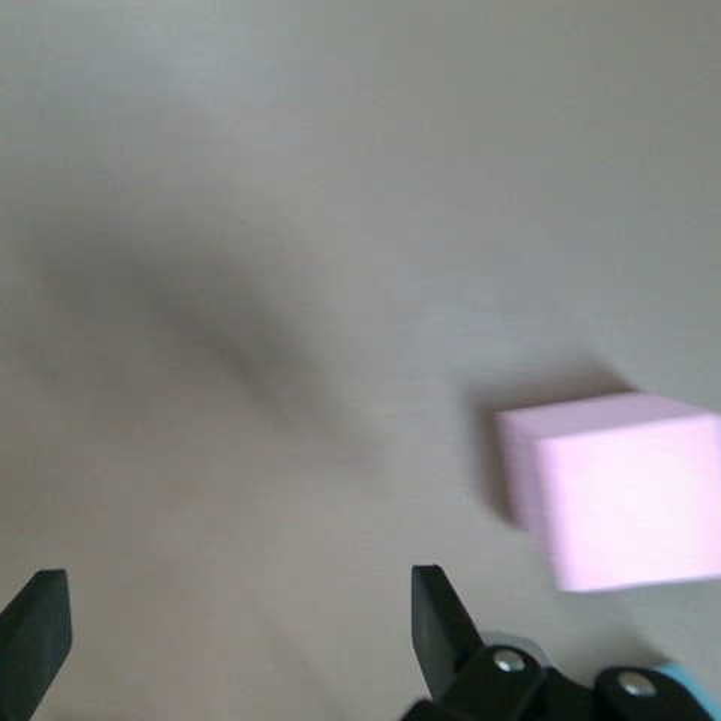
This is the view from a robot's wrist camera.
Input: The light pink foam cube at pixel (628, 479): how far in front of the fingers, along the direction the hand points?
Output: Approx. 4.5cm
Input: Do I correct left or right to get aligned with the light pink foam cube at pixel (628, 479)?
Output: Right
